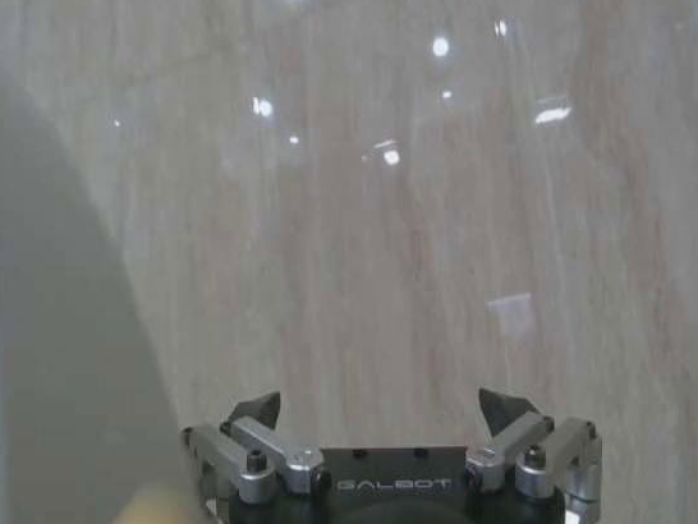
Give the depth of pixel [179, 327] relative to the camera. Roughly is fine.
=> 59 centimetres
Give the depth of pixel [464, 183] relative to the camera. Roughly is fine.
=> 50 centimetres
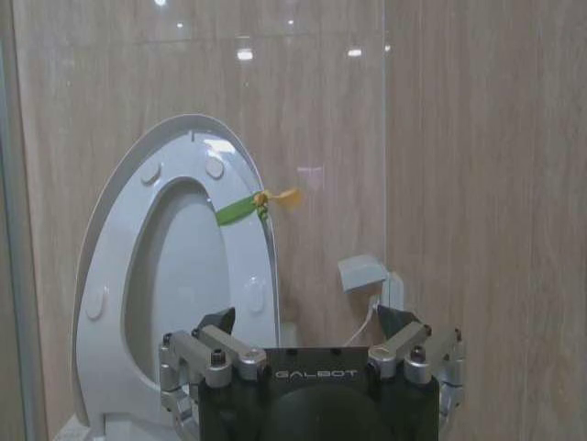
Give the depth of pixel [117, 92] relative to the camera. Roughly is fine.
=> 85 centimetres
Give the depth of pixel [494, 71] relative to the camera. Roughly is fine.
=> 38 centimetres
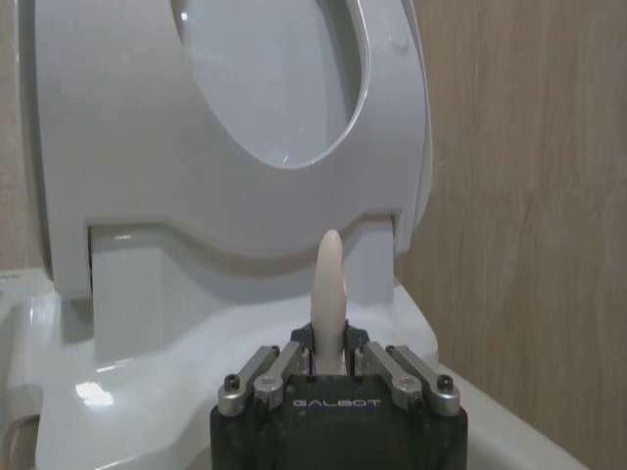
Give the depth of pixel [189, 394] relative to the camera. Roughly is fine.
=> 25 centimetres
Give the depth of pixel [65, 125] relative to the camera. Roughly is fine.
=> 22 centimetres
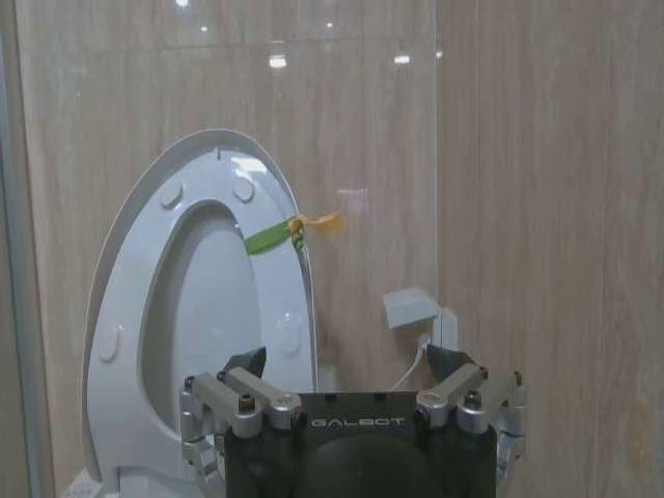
Give the depth of pixel [370, 42] relative to the camera. Roughly is fine.
=> 84 centimetres
Give the depth of pixel [425, 167] relative to the camera. Roughly is fine.
=> 85 centimetres
